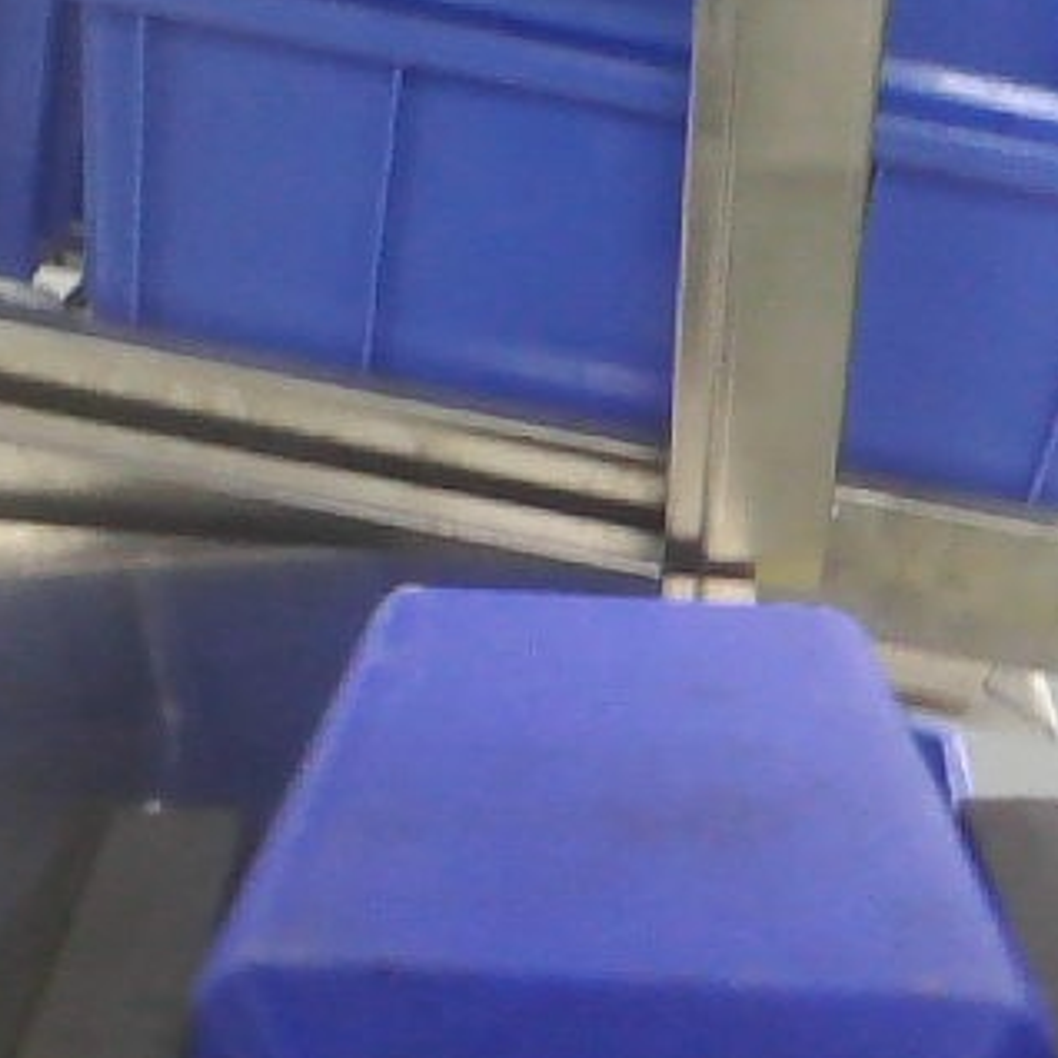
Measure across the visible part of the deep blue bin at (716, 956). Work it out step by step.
True span ≈ 3.9 cm
Endpoints: (214, 956), (1013, 956)
Apparent span = 1013 - 214 = 799 px
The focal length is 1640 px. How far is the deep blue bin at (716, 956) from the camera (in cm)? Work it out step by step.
Depth = focal length * true span / apparent span = 1640 * 3.9 / 799 = 8.0 cm
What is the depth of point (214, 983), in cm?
7.8
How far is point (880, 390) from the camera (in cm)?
65.9
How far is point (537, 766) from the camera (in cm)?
10.0
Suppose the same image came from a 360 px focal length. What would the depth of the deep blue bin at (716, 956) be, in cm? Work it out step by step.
Depth = focal length * true span / apparent span = 360 * 3.9 / 799 = 1.8 cm
